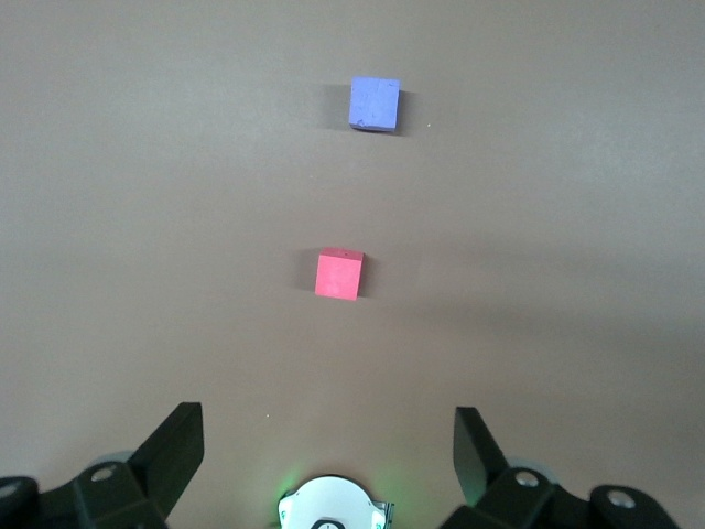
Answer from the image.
How far is the spot at (184,224) from me, looking through this camera?
[1] 134.1 cm [2] 65.6 cm [3] 32.1 cm [4] 15.7 cm
Answer: 2
How far is the spot at (521,374) from me, looking through this camera?
[1] 20.4 cm [2] 125.6 cm [3] 37.4 cm [4] 68.5 cm
Answer: 4
How far is the spot at (284,213) from me, looking through this camera?
[1] 101.3 cm [2] 159.2 cm [3] 250.2 cm [4] 64.4 cm
Answer: 4
How far is the spot at (127,46) from me, looking through this camera?
[1] 114.9 cm [2] 60.1 cm
Answer: 2
How far is the spot at (563,36) from me, looking through this camera?
[1] 57.1 cm [2] 25.3 cm [3] 38.0 cm [4] 16.8 cm
Answer: 1
How far is the spot at (487,395) from me, looking through this camera?
[1] 69.6 cm [2] 173.8 cm [3] 44.1 cm [4] 110.0 cm
Answer: 1
depth of the spot at (367,400)
[1] 35.8 cm [2] 70.9 cm [3] 140.5 cm
Answer: 2
how far apart the spot at (367,400) and the spot at (284,213)
[1] 18.9 cm [2] 33.4 cm
Answer: 2
